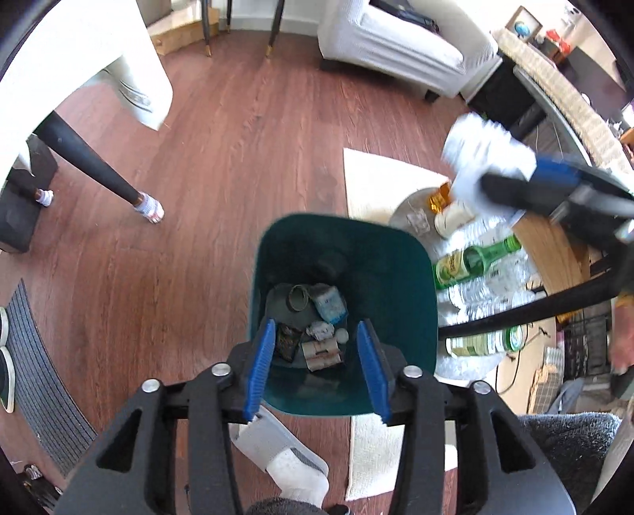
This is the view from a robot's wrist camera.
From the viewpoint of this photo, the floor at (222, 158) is 59.7 cm away.
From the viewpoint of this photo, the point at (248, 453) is 35.4 cm away.
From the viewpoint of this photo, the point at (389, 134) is 77.5 cm away.
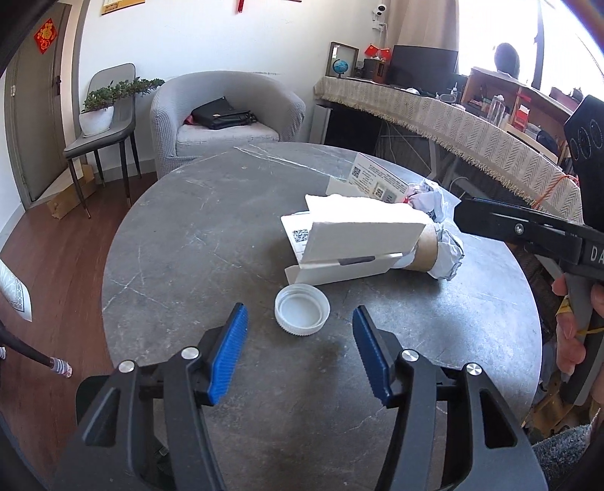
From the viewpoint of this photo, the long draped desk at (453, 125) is 65.7 cm away.
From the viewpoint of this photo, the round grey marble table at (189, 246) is 16.2 cm away.
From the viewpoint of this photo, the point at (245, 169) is 27.2 cm away.
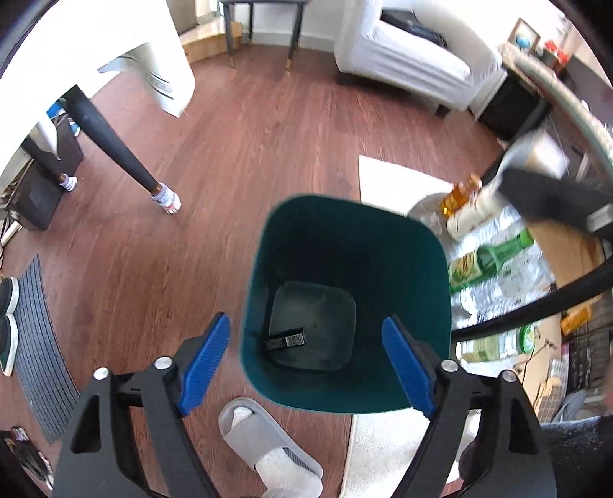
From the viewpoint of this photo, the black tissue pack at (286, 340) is 41.0 cm away.
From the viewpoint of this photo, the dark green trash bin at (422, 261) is 29.0 cm away.
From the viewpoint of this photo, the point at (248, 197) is 58.0 cm away.
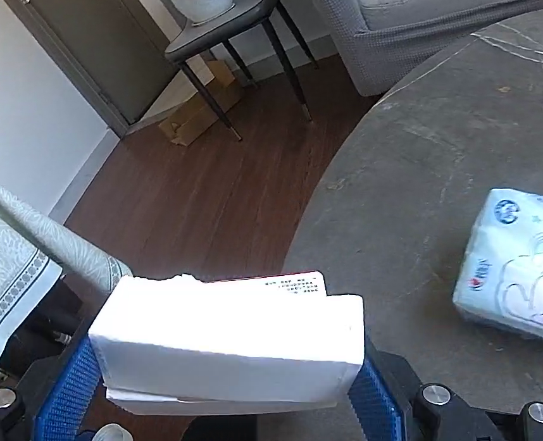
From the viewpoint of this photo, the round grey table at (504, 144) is 18.5 cm away.
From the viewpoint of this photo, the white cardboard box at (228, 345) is 9.2 cm away.
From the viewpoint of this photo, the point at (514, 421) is 7.0 cm away.
